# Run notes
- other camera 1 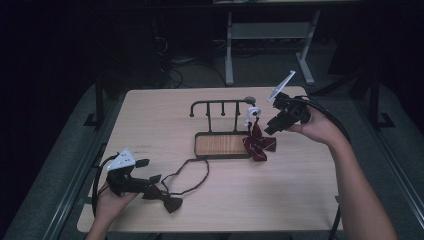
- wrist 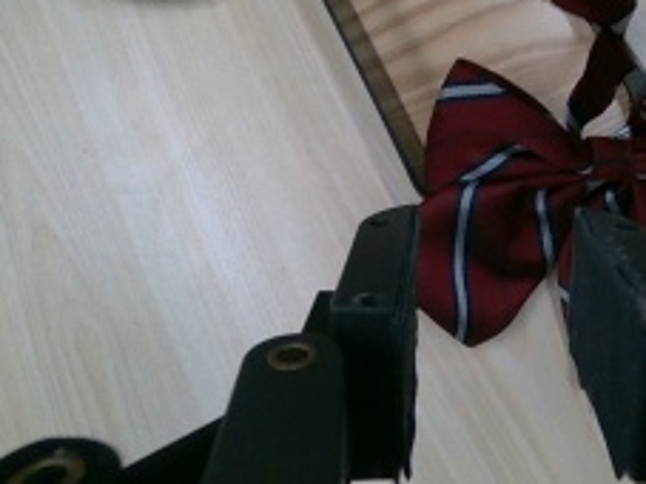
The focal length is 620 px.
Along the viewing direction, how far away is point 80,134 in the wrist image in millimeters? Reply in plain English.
It's 301 mm away.
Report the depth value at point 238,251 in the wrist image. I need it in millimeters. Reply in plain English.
Point 238,251 in the wrist image sits about 278 mm away.
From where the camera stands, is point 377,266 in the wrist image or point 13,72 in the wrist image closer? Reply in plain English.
point 377,266 in the wrist image
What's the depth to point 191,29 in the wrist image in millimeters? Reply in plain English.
Depth: 294 mm.
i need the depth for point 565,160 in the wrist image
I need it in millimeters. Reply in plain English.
Roughly 201 mm from the viewpoint.
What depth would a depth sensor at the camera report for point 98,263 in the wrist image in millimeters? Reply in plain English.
I'd say 293 mm.
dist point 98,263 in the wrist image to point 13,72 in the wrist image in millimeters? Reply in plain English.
101 mm or so.
